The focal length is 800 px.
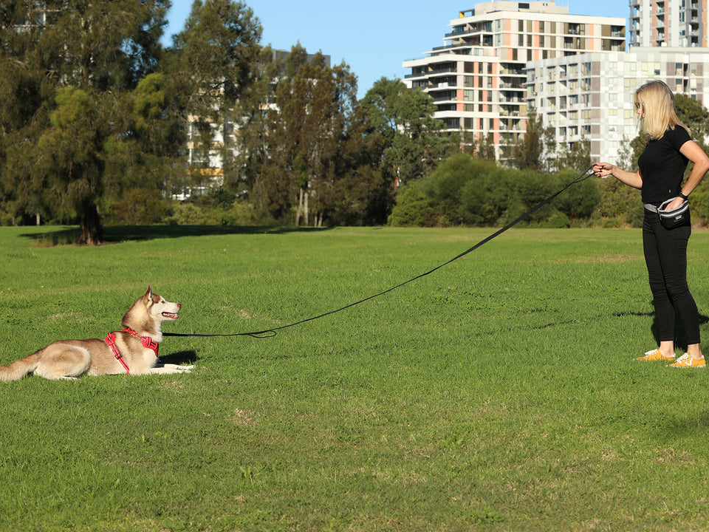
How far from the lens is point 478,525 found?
4.52 meters

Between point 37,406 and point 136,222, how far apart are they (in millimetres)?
61030

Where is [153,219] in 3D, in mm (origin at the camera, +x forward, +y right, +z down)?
(66361, -16696, -3830)

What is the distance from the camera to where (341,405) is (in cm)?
710

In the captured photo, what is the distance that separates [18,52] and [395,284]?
24.9m

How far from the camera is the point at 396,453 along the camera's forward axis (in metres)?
5.76

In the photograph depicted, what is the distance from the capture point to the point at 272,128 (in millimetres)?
69201

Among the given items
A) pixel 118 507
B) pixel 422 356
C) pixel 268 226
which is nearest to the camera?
pixel 118 507

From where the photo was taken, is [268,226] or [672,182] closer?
[672,182]

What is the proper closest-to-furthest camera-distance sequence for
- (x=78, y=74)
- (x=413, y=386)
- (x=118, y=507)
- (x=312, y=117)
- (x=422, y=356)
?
(x=118, y=507) < (x=413, y=386) < (x=422, y=356) < (x=78, y=74) < (x=312, y=117)

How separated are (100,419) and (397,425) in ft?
8.29

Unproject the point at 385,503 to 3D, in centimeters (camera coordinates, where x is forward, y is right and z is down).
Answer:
(483, 19, 144)

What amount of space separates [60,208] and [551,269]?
22.6m

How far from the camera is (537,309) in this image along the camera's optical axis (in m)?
12.9

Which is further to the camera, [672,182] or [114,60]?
[114,60]

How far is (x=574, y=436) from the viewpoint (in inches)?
238

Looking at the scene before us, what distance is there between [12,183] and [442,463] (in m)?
31.3

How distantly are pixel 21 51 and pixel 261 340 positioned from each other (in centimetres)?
2822

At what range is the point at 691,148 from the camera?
7.72 metres

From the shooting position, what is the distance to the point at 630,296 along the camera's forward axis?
13.9 m

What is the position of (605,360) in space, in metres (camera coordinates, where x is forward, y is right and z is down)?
(8.78, 2.78, 1.04)

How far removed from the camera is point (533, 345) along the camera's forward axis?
9.83m

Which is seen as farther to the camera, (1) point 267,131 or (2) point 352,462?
(1) point 267,131
